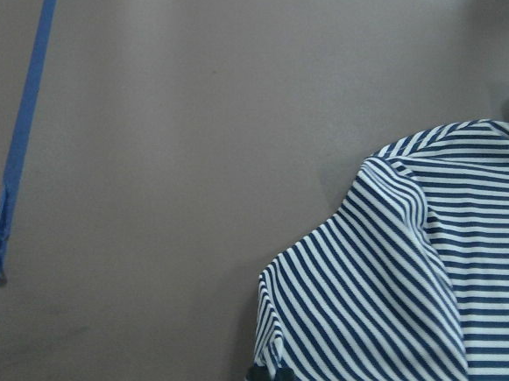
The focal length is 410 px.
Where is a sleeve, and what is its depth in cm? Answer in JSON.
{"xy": [358, 302], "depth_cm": 20.9}
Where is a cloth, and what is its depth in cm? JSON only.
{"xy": [403, 289], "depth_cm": 20.9}
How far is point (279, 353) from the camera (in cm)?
17.4
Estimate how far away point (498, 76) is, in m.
0.30
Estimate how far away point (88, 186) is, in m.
0.24
